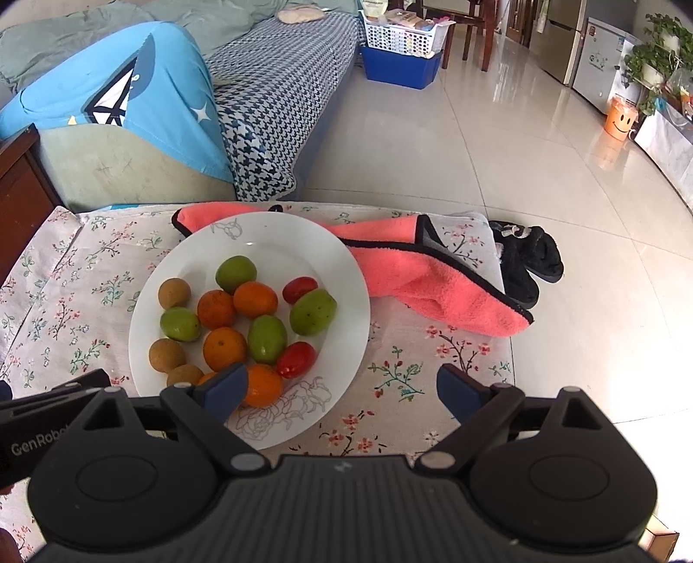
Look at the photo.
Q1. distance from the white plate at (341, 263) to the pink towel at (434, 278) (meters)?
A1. 0.072 m.

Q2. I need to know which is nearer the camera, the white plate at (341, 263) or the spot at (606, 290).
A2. The white plate at (341, 263).

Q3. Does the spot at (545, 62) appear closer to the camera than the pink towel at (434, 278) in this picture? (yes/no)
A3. No.

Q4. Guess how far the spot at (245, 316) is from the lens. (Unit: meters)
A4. 0.229 m.

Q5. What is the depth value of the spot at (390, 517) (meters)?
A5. 0.042 m.

